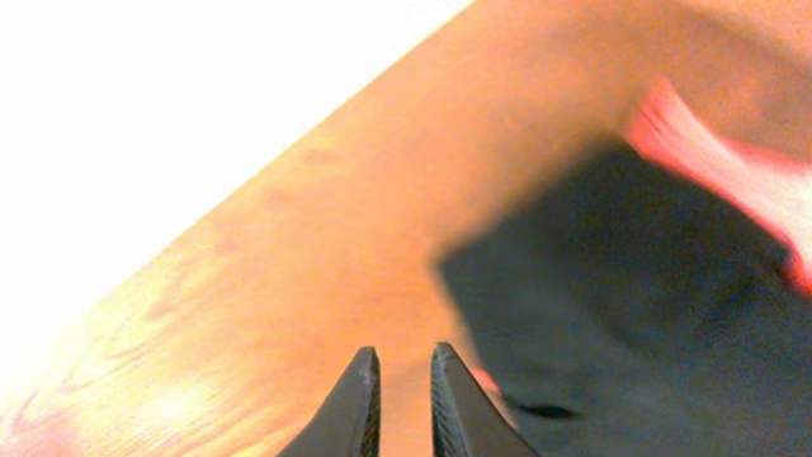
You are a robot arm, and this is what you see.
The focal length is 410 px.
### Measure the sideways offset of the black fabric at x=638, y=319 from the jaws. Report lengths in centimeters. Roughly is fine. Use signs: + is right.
16

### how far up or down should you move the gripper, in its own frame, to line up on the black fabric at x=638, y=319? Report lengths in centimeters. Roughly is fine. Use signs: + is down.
10

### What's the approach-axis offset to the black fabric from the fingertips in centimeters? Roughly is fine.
16

